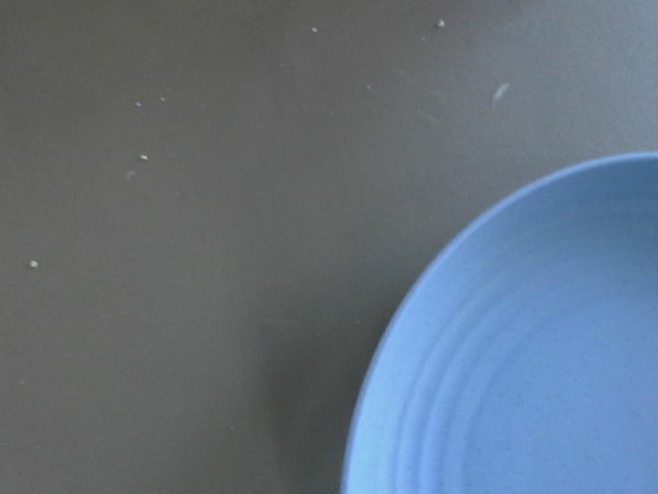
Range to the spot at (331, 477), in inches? 7.4 in
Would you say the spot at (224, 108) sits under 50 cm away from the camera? yep
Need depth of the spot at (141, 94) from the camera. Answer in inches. 8.0 in
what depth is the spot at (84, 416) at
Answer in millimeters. 183 mm
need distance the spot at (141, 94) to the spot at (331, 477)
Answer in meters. 0.146 m
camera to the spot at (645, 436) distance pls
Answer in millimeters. 198 mm
